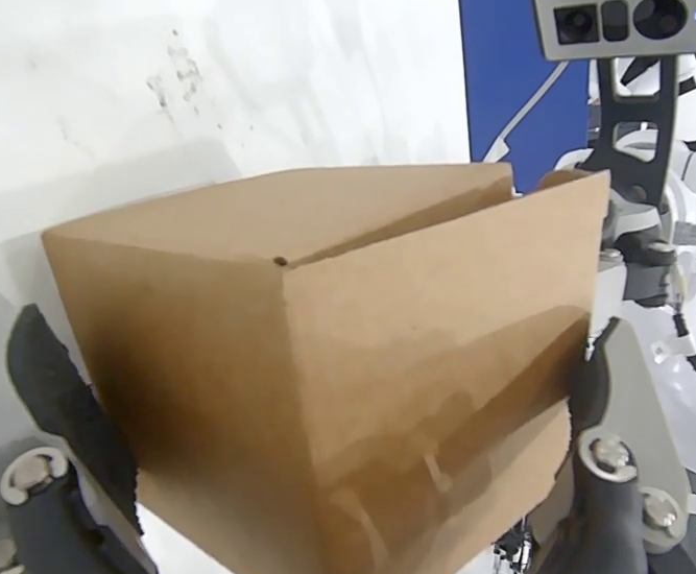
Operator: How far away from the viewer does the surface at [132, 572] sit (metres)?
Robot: 0.072 meters.
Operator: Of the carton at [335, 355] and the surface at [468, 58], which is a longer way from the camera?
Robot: The surface at [468, 58].
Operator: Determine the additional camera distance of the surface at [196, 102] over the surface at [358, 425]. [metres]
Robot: 0.080 meters.
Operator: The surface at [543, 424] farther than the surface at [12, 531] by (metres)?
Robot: 0.047 meters.
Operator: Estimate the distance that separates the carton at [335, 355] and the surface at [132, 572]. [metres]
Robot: 0.045 meters.
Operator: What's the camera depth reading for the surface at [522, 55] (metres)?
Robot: 0.985 meters.
